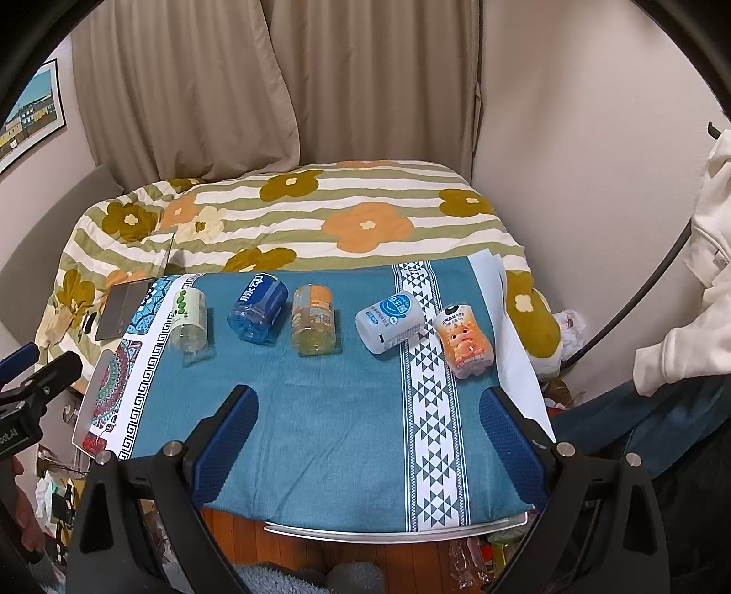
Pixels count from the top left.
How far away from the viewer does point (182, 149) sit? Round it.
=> 111 cm
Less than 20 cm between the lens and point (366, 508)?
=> No
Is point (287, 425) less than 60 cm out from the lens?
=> Yes
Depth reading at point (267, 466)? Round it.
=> 28 cm
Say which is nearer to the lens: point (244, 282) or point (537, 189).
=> Point (244, 282)
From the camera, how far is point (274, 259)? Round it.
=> 80 cm
